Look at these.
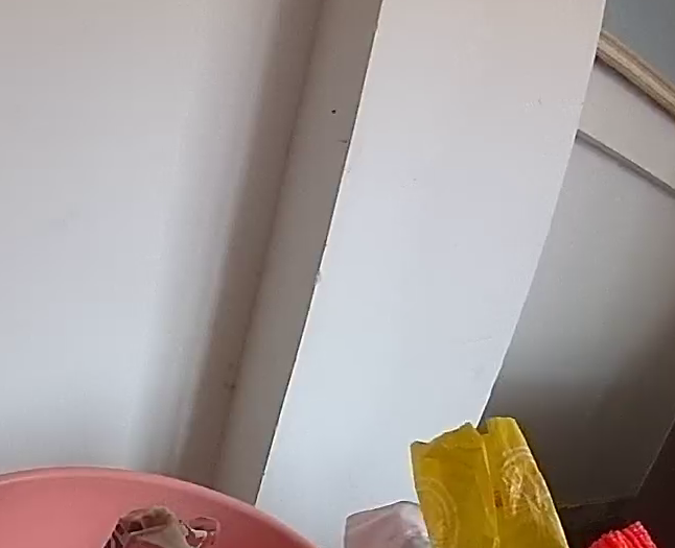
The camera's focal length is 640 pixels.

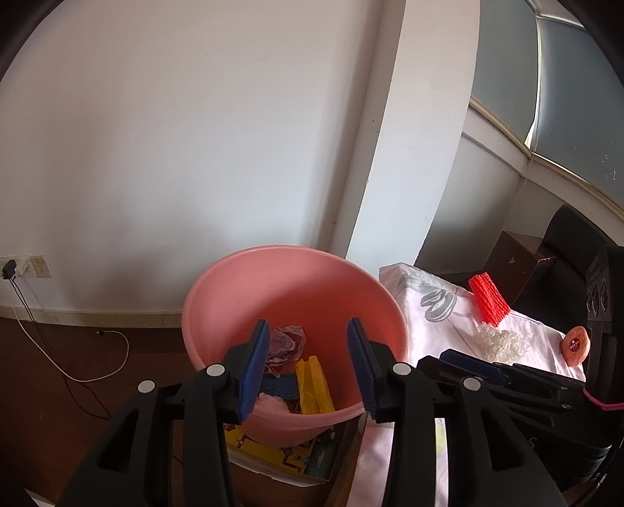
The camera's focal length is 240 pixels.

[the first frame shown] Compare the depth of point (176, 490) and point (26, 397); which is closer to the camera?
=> Point (176, 490)
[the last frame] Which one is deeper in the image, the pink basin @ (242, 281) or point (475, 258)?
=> Point (475, 258)
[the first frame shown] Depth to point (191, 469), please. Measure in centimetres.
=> ~70cm
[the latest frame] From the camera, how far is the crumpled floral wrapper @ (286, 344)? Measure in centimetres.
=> ~37cm
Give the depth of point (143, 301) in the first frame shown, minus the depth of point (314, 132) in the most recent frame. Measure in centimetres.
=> 8cm
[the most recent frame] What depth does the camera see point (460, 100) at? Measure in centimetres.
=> ~44cm
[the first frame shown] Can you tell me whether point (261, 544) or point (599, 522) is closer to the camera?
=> Point (261, 544)
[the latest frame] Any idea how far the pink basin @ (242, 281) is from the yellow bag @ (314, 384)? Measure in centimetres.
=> ~16cm
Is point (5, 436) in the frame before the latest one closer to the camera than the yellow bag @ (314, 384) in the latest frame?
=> No
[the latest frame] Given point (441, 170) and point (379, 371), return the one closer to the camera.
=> Point (379, 371)
